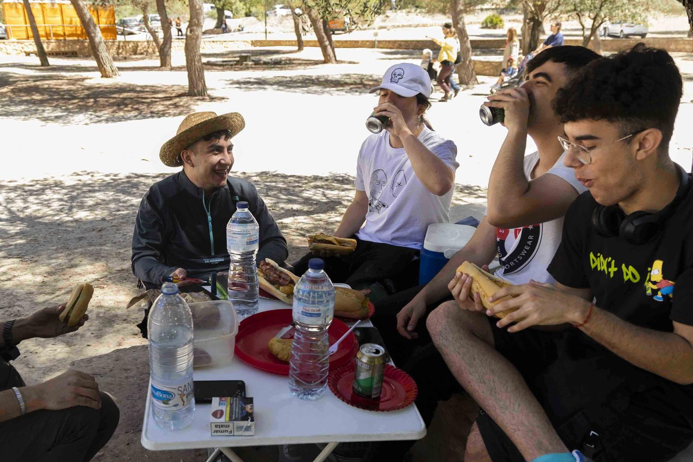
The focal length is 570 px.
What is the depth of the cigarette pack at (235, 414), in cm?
187.9
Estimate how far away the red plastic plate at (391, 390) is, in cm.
211.3
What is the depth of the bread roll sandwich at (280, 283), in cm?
286.5
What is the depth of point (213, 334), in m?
2.260
